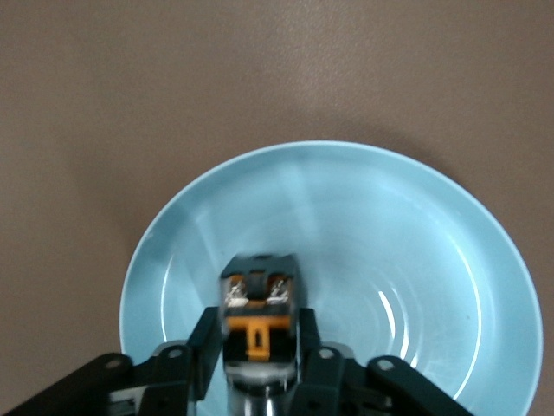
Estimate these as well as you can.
Measured in 3D, the distance from point (266,356) to the orange switch at (260,303) is 2.1 centimetres.
The orange switch at (260,303) is at a depth of 13.2 centimetres.
From where the picture was taken, point (56,194) is about 17.0 centimetres away.
The estimated distance from point (56,194) to point (493,281) is 21.3 centimetres.
